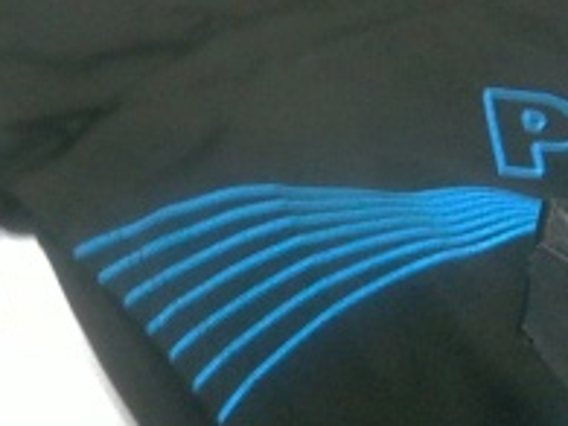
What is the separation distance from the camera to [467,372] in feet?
0.56

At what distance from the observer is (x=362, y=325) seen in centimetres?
17.4

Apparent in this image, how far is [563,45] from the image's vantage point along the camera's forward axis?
0.894ft

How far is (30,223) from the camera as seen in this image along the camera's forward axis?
6.96 inches

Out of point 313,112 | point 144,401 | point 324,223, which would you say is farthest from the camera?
point 313,112

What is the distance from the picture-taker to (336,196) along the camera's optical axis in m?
0.20

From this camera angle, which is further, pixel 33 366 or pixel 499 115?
pixel 499 115

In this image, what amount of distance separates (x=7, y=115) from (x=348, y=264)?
131 mm

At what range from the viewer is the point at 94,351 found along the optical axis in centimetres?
16.7

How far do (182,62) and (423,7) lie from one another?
11.3 cm

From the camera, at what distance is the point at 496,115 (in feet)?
0.80

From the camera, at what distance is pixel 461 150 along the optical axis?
0.754ft

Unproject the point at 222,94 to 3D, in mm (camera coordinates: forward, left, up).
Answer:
(215, 21, 40)

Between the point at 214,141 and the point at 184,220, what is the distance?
31 millimetres

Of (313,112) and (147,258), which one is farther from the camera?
(313,112)

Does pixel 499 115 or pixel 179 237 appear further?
pixel 499 115

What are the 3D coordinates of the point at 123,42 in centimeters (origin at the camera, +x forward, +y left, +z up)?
(24.7, 6.5, 6.9)

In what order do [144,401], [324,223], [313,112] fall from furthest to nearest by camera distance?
1. [313,112]
2. [324,223]
3. [144,401]

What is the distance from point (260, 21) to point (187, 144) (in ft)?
0.27

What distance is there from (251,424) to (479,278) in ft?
0.26

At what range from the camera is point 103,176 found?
185 mm

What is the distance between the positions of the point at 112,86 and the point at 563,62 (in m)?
0.18

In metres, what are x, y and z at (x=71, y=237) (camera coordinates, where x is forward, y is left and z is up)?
(0.173, 0.060, -0.007)
